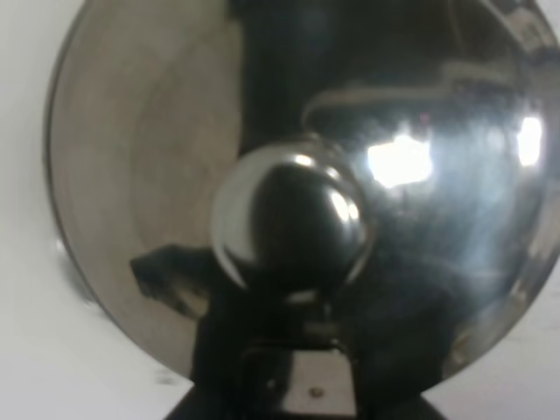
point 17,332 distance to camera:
32.5 cm
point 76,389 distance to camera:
32.4 cm
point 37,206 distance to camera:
30.2 cm
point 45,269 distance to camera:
31.1 cm
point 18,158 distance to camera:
29.8 cm
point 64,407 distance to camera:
32.9 cm
